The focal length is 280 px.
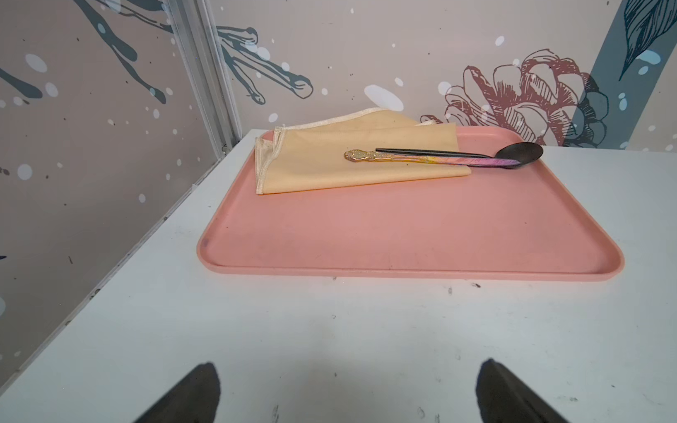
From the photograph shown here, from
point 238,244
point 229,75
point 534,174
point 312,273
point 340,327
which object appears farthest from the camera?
point 229,75

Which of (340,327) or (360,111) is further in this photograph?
(360,111)

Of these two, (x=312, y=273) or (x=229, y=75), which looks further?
(x=229, y=75)

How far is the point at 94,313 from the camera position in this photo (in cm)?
23.1

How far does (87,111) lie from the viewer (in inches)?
11.57

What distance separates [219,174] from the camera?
14.85 inches

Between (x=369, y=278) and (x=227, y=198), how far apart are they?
18.2 cm

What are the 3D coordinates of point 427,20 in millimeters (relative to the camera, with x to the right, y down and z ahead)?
(119, -238, 374)

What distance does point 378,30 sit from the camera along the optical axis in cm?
38.9

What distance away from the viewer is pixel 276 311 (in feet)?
0.735

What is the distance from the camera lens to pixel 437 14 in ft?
1.207

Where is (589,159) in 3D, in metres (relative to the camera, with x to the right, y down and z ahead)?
(0.339, -0.064, 0.367)

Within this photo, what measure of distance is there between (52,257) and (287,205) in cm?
22.2

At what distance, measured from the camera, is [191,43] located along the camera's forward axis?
0.409 m

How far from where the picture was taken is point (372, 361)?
0.628ft

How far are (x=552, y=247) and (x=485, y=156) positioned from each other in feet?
0.481

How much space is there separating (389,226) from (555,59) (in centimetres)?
32.9

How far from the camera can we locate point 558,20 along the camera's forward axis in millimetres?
350

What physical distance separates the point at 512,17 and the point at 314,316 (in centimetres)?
41.7

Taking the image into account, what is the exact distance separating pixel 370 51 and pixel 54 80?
0.352m

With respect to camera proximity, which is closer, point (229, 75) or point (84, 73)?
point (84, 73)

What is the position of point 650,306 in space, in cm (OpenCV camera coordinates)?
(24.5, 7.0, 21.0)

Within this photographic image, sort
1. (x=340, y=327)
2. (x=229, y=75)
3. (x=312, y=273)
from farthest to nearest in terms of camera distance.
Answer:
(x=229, y=75) → (x=312, y=273) → (x=340, y=327)
